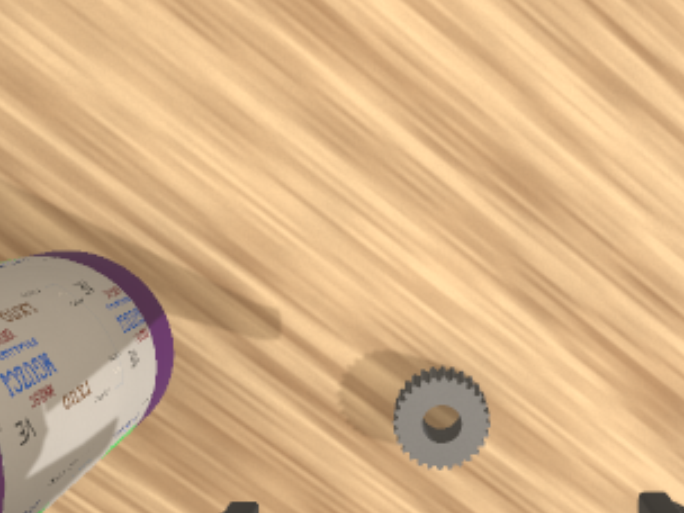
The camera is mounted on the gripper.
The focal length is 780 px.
Find the distance between pixel (x=388, y=401) and the camera.
22.0 centimeters

How far does pixel (x=466, y=250) lie from the point of view of this shot?
21.3 centimeters

So how far away from us is the gear at (x=446, y=437) in this picture?
21.1 centimeters

What is the distance between the camera and pixel (x=124, y=334)?
19.4 centimeters

How far back from the lens is pixel (x=178, y=172)?
21.8 centimeters

If I'm looking through this camera, how far away is pixel (x=397, y=221)?
21.4 centimeters

Can you tell how far pixel (x=163, y=464) is from the camera?
22.8 centimeters

